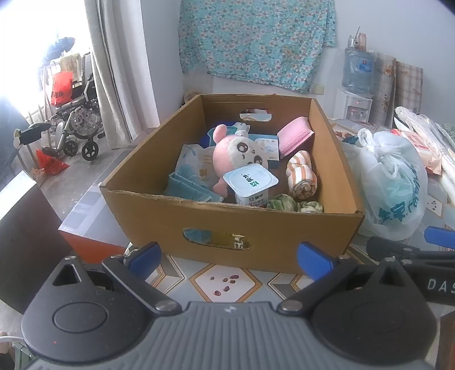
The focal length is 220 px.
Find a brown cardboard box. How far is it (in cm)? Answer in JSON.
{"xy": [170, 219], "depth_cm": 22.4}
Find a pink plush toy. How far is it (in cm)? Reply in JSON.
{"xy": [235, 153], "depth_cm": 32.4}
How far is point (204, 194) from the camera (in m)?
0.32
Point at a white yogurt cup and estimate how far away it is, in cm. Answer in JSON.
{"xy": [250, 182], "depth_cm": 29.5}
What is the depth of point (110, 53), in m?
1.04
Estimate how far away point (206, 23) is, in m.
1.41
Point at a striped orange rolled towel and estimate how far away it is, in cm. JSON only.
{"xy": [301, 176], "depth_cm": 32.0}
